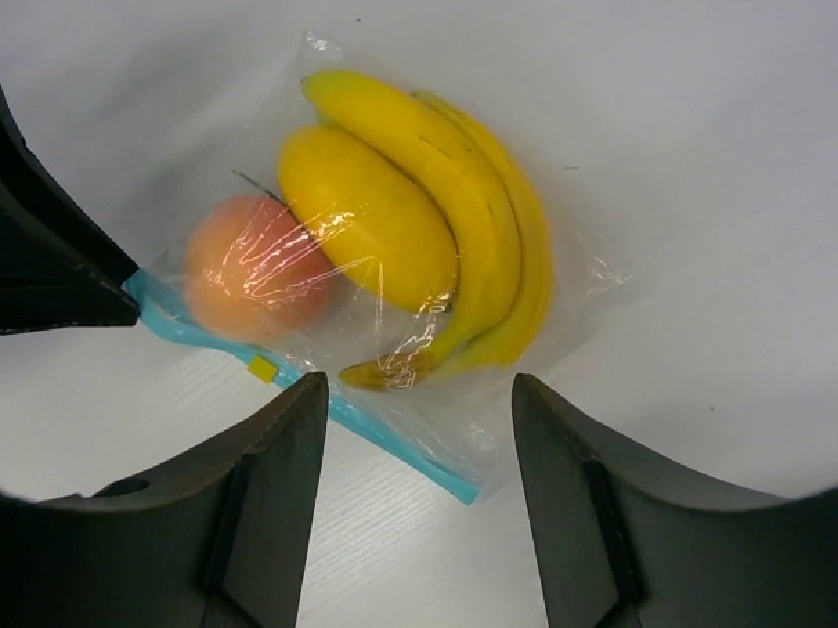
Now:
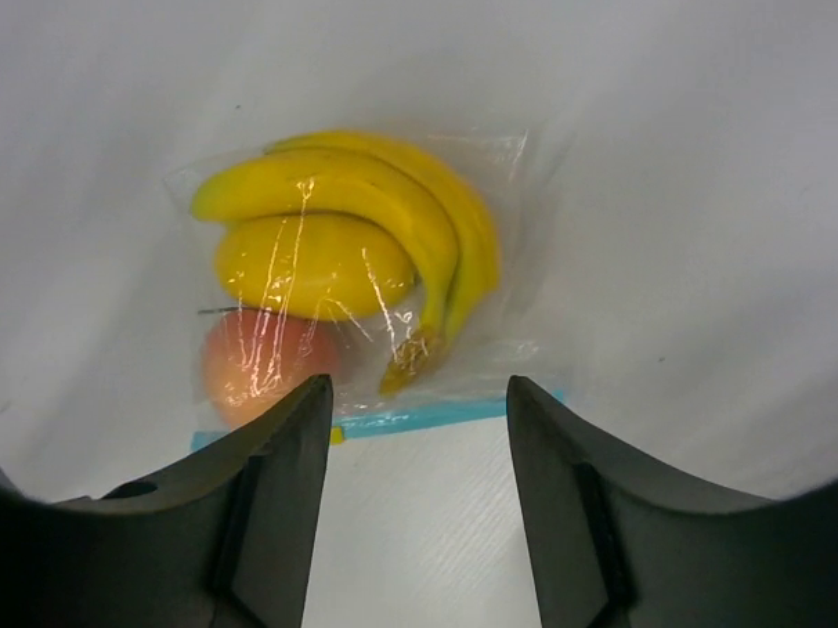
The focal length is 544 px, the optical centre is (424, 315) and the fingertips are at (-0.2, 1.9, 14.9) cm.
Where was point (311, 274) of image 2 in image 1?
[371, 233]
